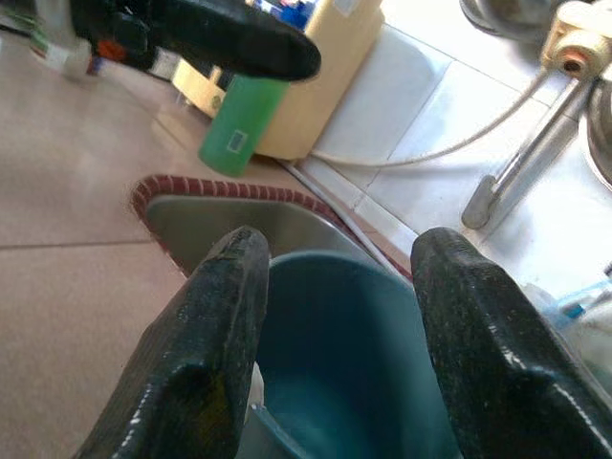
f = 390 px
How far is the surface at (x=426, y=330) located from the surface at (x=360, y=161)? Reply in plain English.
The distance separating the surface at (x=426, y=330) and the surface at (x=360, y=161) is roughly 56.5 centimetres.
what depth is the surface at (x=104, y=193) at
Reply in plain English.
The range from the camera to the surface at (x=104, y=193) is 29.8 centimetres.
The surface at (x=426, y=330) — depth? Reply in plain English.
From where the picture was taken, the surface at (x=426, y=330) is about 8.9 centimetres away.
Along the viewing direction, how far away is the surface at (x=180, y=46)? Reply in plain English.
The z-distance from the camera to the surface at (x=180, y=46) is 17.3 centimetres.
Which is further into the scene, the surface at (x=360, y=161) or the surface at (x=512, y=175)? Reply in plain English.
Of the surface at (x=360, y=161) and the surface at (x=512, y=175), the one sitting further away is the surface at (x=360, y=161).
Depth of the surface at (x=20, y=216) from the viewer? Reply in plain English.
The photo places the surface at (x=20, y=216) at a depth of 22.9 centimetres.
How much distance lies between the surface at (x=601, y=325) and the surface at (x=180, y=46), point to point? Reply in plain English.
Going straight from the surface at (x=601, y=325) to the surface at (x=180, y=46) covers 51.7 centimetres.
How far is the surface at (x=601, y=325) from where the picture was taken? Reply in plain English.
The range from the camera to the surface at (x=601, y=325) is 44.0 centimetres.
